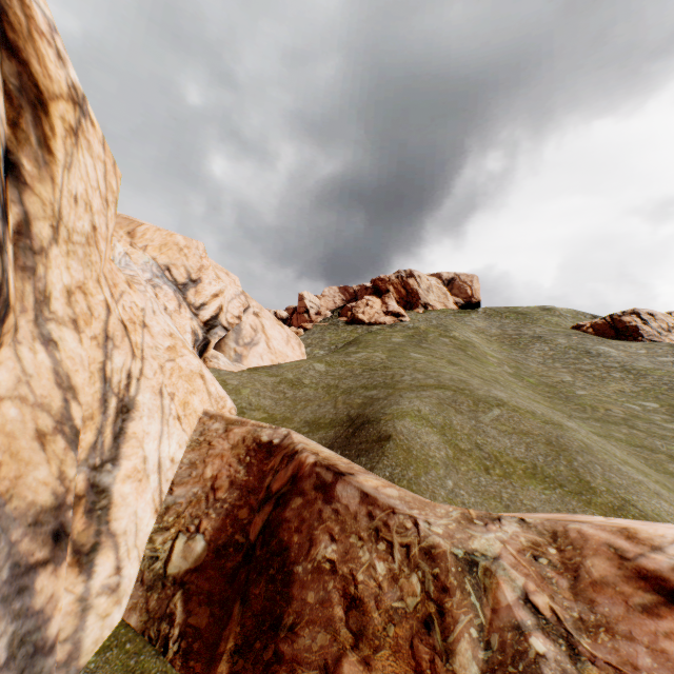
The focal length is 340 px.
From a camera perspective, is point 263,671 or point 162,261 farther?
point 162,261

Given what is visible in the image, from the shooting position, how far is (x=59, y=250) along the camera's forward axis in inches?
199

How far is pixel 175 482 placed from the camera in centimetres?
812

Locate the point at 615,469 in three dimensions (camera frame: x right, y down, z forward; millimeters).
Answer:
(7316, 3471, 8852)

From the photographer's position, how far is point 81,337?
5488 mm

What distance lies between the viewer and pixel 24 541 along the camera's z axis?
3.49 metres

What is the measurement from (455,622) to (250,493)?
4791 millimetres

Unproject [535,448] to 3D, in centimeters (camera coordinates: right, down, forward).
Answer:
(546, 306, 927)

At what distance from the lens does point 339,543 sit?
4.91 meters

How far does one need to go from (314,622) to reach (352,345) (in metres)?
24.0

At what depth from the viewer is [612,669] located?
3.35 metres

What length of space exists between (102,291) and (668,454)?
1993 cm

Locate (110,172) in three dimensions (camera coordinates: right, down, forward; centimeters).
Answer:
(-498, -361, 739)

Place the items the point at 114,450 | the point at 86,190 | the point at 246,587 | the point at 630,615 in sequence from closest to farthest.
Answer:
the point at 630,615, the point at 246,587, the point at 86,190, the point at 114,450

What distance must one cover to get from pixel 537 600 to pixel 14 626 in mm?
5506

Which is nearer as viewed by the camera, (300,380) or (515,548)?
(515,548)

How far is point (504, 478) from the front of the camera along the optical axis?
8.08 metres

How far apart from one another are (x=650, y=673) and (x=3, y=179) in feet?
26.8

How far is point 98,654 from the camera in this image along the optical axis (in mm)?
5105

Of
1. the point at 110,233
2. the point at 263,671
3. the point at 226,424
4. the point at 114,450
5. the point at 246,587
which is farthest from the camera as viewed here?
the point at 226,424

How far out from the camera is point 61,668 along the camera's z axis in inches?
185

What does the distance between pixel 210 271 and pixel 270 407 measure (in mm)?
8511

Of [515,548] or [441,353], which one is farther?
[441,353]
